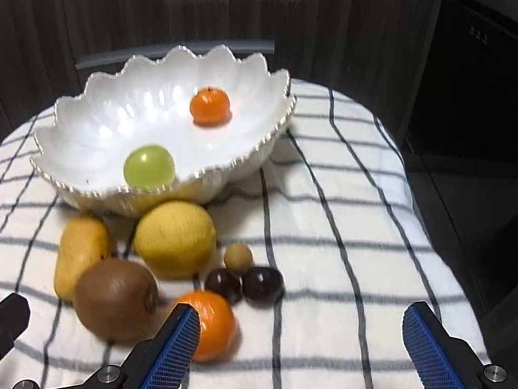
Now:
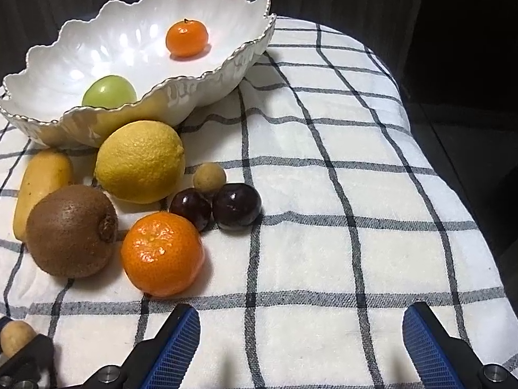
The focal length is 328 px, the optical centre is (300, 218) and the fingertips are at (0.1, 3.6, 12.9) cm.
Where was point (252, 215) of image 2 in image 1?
[276, 293]
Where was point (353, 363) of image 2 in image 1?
out of view
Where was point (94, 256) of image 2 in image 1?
[140, 324]
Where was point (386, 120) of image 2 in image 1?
[391, 199]
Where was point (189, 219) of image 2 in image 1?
[223, 296]
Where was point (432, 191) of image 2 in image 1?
[428, 269]
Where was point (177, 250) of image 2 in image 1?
[215, 325]
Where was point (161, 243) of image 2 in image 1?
[204, 319]
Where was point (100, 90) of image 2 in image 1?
[135, 163]
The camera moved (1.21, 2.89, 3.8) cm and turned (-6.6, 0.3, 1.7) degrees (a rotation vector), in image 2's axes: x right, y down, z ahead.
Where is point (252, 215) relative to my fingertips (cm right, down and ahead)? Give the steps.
In image 1: (276, 293)
Lens distortion: small
With the camera's turn undone = (276, 293) rotated by (6.6, -0.3, -1.7) degrees = (276, 255)
Parallax in y = 255 - 215 = 40 px
Pixels from centre = 255 - 218 = 37 px
Depth = (focal length * move down - pixels from centre * move ahead) / parallax = (328 * 2.89 - 37 * 3.8) / 40 = (947.92 - 140.6) / 40 = 807.32 / 40 = 20.2 cm
Right of the camera = (x - centre x) * depth / focal length = (252 - 300) * 20.2 / 328 = -3.0 cm
Down from the camera = (y - centre y) * depth / focal length = (215 - 218) * 20.2 / 328 = -0.2 cm
Offset = (right, down, depth) - fingertips = (-3.0, -0.2, 20.2) - (0.1, 3.6, 12.9) = (-3.1, -3.8, 7.3) cm
If I closed now, would that point be between the fingertips? no
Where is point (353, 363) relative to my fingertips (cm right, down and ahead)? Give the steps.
In image 1: out of view, so can't triangulate
Depth by eye ≈ 15.6 cm
Right of the camera ≈ 2.7 cm
Down from the camera ≈ 7.5 cm
Offset = (right, down, depth) - fingertips = (2.7, 7.5, 15.6) - (0.1, 3.6, 12.9) = (2.6, 3.9, 2.7) cm
If I closed now, would that point be between the fingertips? no
